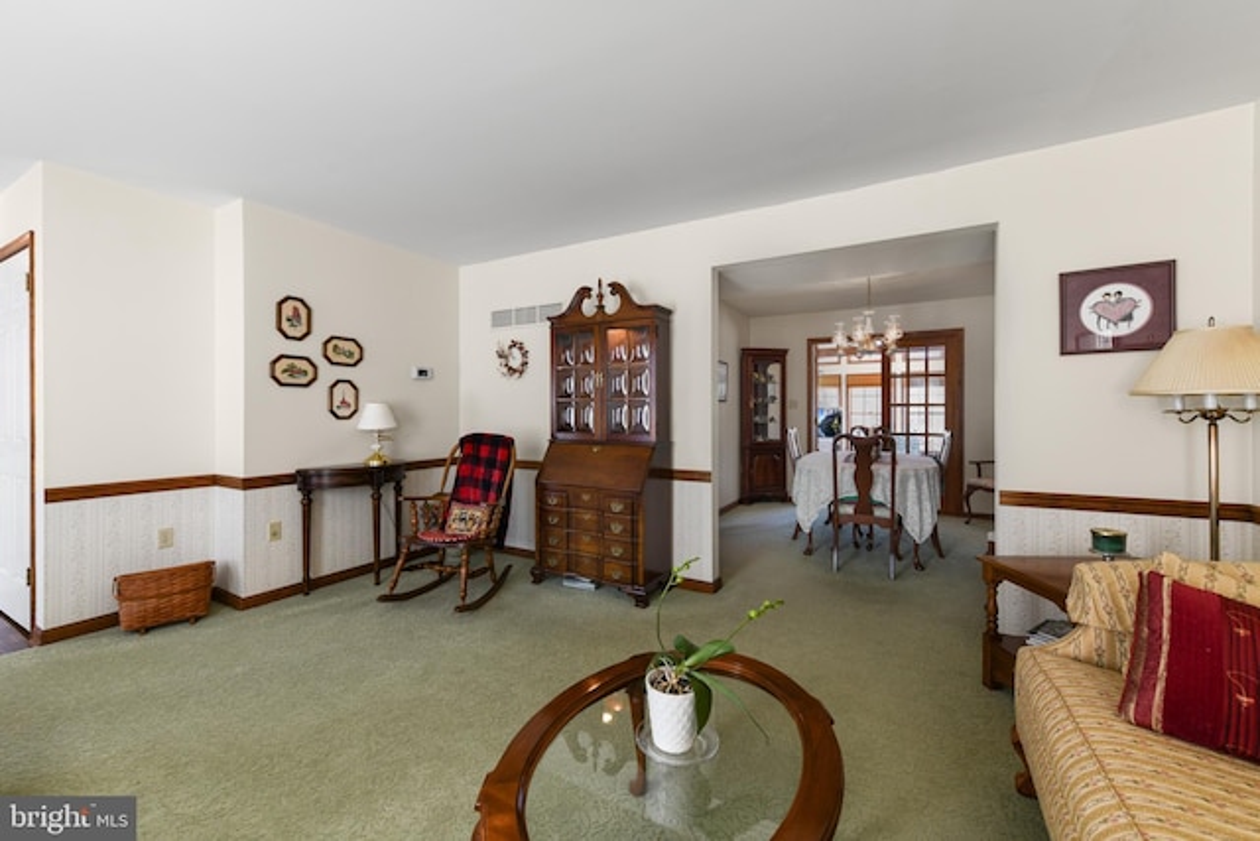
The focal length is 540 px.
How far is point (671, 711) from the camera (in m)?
1.305
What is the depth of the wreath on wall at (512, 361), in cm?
439.5
